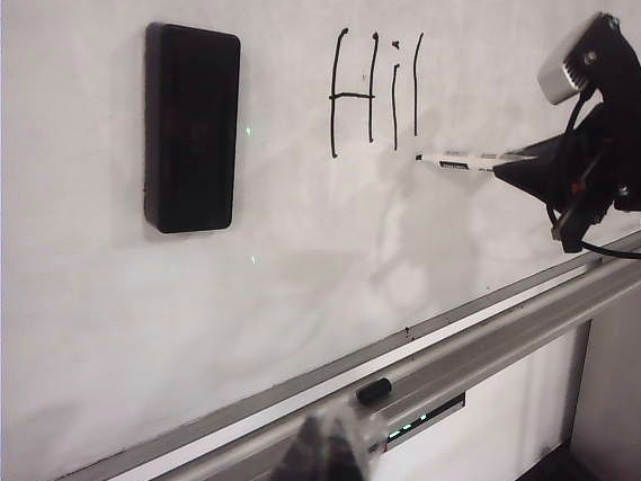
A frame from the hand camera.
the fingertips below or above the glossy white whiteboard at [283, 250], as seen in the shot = Below.
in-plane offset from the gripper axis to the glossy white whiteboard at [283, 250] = 2 inches to the left, 5 inches down.
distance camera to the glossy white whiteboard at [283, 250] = 16 inches.
